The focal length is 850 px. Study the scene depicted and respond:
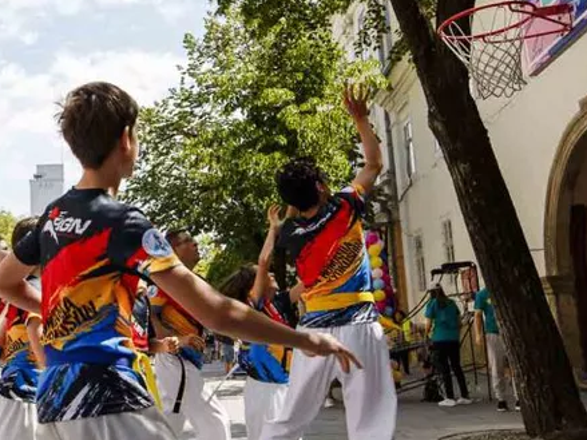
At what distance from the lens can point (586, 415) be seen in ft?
27.1

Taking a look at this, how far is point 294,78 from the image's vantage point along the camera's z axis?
908 inches

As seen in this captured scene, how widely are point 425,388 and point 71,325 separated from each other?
12030 mm

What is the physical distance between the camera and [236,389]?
18018 mm

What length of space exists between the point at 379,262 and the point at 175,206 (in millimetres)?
17961

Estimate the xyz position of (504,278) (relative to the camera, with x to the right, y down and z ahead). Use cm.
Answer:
(198, 56, 836)

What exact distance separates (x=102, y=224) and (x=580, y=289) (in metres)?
14.0

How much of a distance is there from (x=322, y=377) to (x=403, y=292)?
74.5 ft

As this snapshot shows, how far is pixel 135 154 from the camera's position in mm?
2758

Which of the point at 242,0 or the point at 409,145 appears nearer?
the point at 242,0

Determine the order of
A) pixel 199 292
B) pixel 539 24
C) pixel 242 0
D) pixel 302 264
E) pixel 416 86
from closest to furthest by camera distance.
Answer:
pixel 199 292 < pixel 302 264 < pixel 539 24 < pixel 242 0 < pixel 416 86

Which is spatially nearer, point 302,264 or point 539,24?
point 302,264

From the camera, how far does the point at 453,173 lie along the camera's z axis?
8.51 meters

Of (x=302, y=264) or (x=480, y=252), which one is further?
(x=480, y=252)

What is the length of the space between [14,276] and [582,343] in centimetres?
1360

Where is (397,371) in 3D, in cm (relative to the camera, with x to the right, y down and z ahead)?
(190, 282, 1623)

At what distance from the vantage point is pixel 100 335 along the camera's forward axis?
251 cm

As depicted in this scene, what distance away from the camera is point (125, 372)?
98.5 inches

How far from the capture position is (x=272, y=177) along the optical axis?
74.6 feet

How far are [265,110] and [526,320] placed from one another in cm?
1547

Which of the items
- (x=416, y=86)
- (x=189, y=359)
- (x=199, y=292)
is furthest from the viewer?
(x=416, y=86)

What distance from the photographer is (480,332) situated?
1384 cm

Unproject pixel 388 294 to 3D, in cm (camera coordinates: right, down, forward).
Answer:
(160, 130, 1506)
